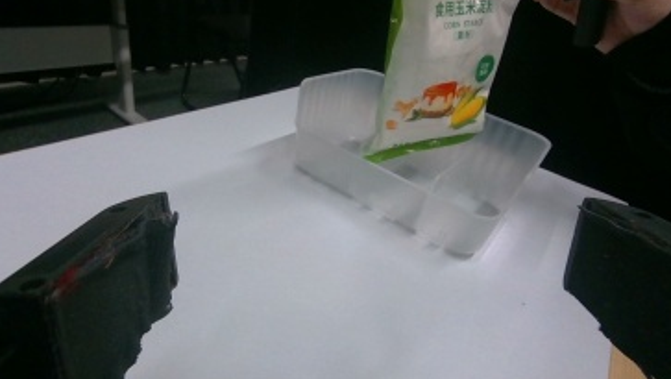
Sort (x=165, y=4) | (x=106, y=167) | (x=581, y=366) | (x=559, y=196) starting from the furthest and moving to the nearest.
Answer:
1. (x=165, y=4)
2. (x=559, y=196)
3. (x=106, y=167)
4. (x=581, y=366)

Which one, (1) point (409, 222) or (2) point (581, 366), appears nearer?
(2) point (581, 366)

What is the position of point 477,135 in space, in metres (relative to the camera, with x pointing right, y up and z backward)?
(0.156, 0.059, -0.443)

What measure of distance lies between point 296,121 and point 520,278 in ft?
0.864

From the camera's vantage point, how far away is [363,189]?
0.396m

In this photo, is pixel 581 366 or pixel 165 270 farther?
pixel 581 366

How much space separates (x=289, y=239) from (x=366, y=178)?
0.323ft

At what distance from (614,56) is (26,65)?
5.904 ft

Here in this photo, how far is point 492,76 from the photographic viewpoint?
382 millimetres

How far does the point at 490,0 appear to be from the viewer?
0.337m

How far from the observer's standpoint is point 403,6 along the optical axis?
1.037 feet

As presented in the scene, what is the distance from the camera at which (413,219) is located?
376 millimetres

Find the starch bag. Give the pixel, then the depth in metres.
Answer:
[440,63], 0.343 metres

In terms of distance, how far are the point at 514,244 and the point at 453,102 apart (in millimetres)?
156

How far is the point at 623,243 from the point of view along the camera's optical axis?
7.5 centimetres

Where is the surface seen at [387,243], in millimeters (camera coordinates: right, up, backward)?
(47, -49, -363)

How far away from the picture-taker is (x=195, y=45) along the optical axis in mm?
2512

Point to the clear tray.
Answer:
[422,172]

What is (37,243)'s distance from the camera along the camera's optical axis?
0.283 m
